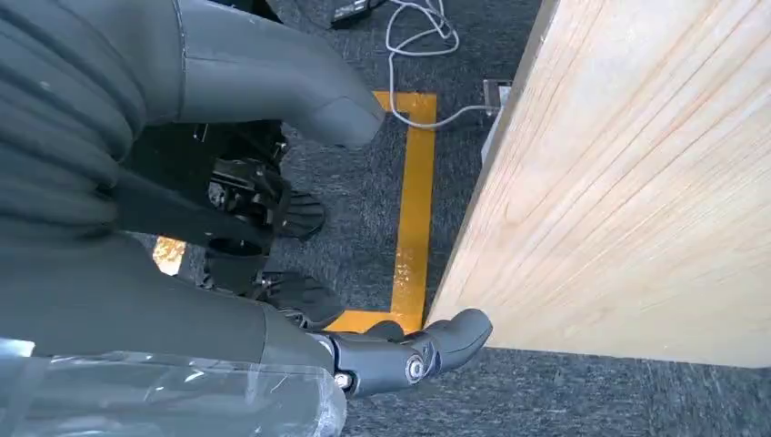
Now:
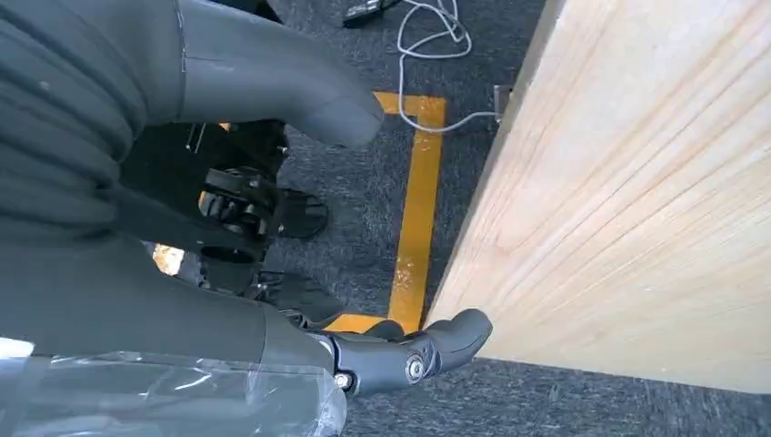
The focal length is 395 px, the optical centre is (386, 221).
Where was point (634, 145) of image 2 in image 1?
[643, 97]
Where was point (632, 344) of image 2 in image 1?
[635, 320]
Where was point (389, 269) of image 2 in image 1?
[389, 264]
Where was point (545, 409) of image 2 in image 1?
[550, 394]
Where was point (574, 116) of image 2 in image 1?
[587, 68]
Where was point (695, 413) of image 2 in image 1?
[697, 390]
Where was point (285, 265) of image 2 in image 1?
[284, 265]
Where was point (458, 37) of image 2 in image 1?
[446, 34]
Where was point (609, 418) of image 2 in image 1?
[614, 399]
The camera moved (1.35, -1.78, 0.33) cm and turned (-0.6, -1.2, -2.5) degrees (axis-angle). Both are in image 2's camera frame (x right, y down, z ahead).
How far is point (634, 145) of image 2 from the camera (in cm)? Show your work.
Match in image 1: (643, 97)
Lens distortion: small
Without the rotation = (643, 97) rotated by (0.6, 1.2, 2.5) degrees = (661, 102)
Shift in y = 102 - 145 = -43 px
Pixels from centre = 102 - 221 = -119 px
Depth = (focal length * move down - pixels from centre * move ahead) / shift = (395 * (-1.78) - (-119) * 0.33) / (-43) = (-703.1 - (-39.27)) / (-43) = -663.83 / (-43) = 15.4 cm
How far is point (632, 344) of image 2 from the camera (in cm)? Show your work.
Match in image 1: (635, 320)
Lens distortion: small
Without the rotation = (635, 320) rotated by (0.6, 1.2, 2.5) degrees = (641, 328)
Shift in y = 328 - 344 = -16 px
Pixels from centre = 328 - 221 = 107 px
Depth = (focal length * move down - pixels from centre * move ahead) / shift = (395 * (-1.78) - 107 * 0.33) / (-16) = (-703.1 - 35.31) / (-16) = -738.41 / (-16) = 46.2 cm
